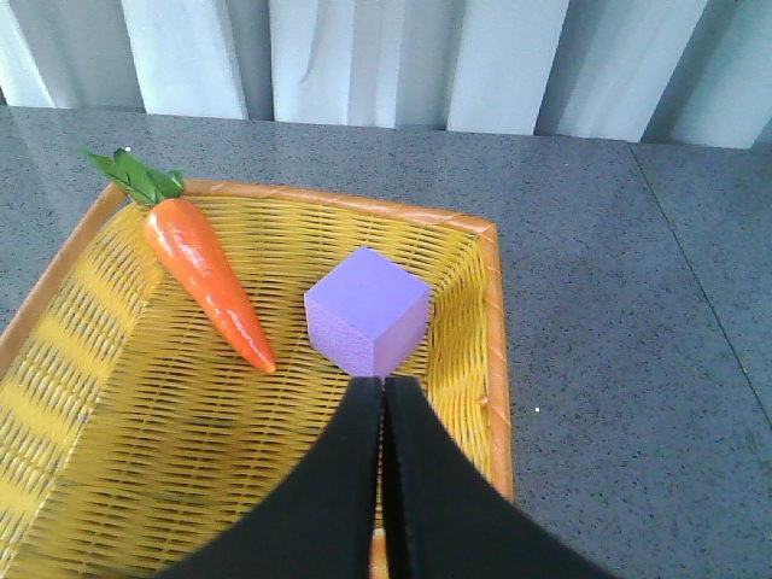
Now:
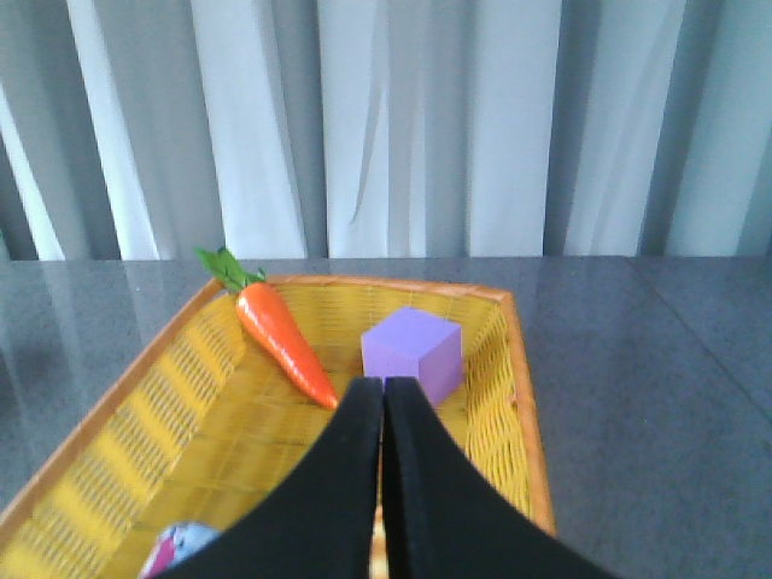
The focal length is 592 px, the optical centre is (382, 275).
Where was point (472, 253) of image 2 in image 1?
[451, 127]
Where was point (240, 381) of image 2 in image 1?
[153, 325]
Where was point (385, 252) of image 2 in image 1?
[344, 119]
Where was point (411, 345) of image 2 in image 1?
[367, 316]
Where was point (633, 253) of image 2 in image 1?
[639, 138]
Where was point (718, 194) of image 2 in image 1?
[755, 78]
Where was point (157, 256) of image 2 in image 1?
[52, 104]
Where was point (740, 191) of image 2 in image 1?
out of view
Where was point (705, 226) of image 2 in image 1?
[728, 112]
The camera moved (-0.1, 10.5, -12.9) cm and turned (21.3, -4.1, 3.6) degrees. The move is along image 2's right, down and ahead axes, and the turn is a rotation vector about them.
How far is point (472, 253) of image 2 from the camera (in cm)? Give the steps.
In image 1: (451, 127)
Lens distortion: small
With the camera's turn undone = (451, 127) rotated by (-21.3, 4.1, -3.6) degrees = (490, 345)
Shift in y = 345 − 253 = 92 px
Pixels from centre = 345 − 275 = 70 px
Depth = (focal length × move down − pixels from centre × move ahead) ÷ shift = (592 × 10.5 − 70 × (-12.9)) ÷ 92 = (6216 − (-903)) ÷ 92 = 7119 ÷ 92 = 77.4 cm
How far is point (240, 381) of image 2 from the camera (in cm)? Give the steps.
In image 1: (153, 325)
Lens distortion: small
With the camera's turn undone = (153, 325) rotated by (-21.3, 4.1, -3.6) degrees = (189, 576)
Shift in y = 576 − 381 = 195 px
Pixels from centre = 576 − 275 = 301 px
Depth = (focal length × move down − pixels from centre × move ahead) ÷ shift = (592 × 10.5 − 301 × (-12.9)) ÷ 195 = (6216 − (-3882.9)) ÷ 195 = 10098.9 ÷ 195 = 51.8 cm
